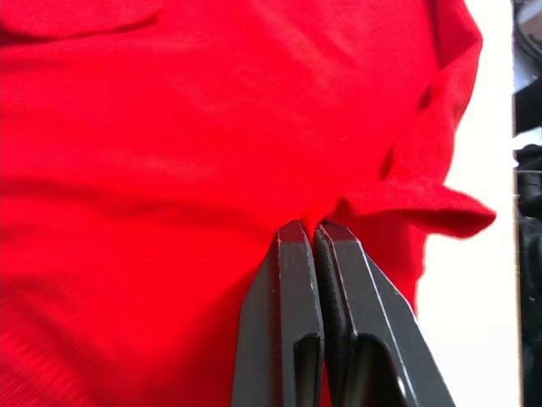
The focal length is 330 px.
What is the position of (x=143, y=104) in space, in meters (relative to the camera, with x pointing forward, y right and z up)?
(0.117, -0.045, 0.034)

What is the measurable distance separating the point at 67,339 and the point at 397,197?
0.096 m

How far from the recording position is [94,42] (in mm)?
115

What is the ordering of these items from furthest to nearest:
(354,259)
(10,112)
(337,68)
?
1. (337,68)
2. (10,112)
3. (354,259)

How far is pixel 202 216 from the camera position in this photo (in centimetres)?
10.6

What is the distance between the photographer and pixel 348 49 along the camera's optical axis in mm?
167

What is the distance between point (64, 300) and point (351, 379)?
0.075 meters

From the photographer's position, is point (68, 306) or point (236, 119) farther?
point (236, 119)

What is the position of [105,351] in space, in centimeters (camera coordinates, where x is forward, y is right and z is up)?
(8.5, -4.3, -3.9)

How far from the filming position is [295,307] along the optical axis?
0.060 meters

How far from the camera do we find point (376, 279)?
0.066 m

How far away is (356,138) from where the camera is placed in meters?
0.148

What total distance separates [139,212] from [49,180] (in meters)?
0.026

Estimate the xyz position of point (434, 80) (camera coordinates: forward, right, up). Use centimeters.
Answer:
(17.8, 8.8, 6.5)

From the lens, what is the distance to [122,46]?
0.119 meters

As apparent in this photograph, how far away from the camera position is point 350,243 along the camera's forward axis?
0.239ft

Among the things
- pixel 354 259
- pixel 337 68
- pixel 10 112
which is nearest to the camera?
pixel 354 259

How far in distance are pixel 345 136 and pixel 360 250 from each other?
86 millimetres

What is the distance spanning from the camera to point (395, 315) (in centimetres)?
6.0

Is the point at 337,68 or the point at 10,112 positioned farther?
the point at 337,68

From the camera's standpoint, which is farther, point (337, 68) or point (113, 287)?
point (337, 68)

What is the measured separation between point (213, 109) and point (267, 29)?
0.156 ft

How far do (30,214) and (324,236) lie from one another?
3.17 inches
